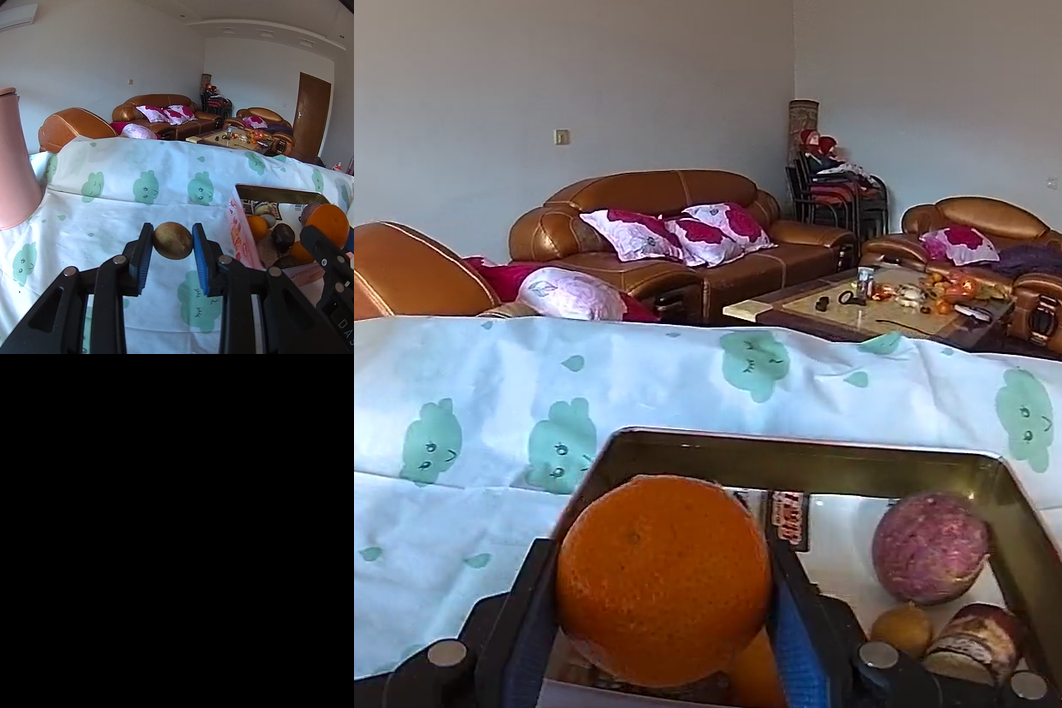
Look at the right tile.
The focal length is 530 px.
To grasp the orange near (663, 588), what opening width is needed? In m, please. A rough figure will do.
About 0.04 meters.

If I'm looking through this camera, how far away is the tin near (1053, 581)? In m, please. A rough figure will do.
About 0.15 meters.

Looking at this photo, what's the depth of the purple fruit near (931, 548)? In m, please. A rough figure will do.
About 0.18 meters.

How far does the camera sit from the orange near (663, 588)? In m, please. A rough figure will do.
About 0.09 meters.

